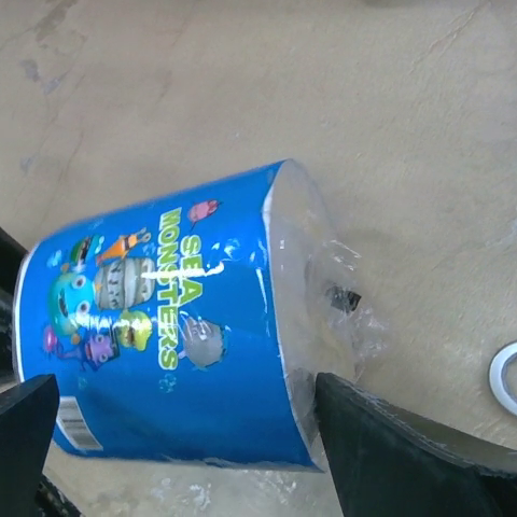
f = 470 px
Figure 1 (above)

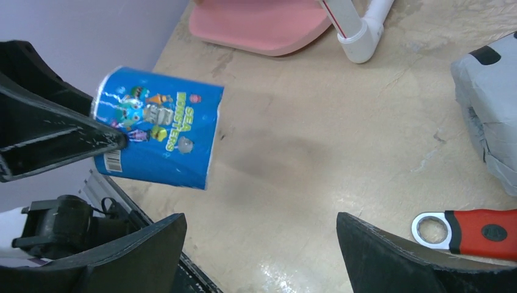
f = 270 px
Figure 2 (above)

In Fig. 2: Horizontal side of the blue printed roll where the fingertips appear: right
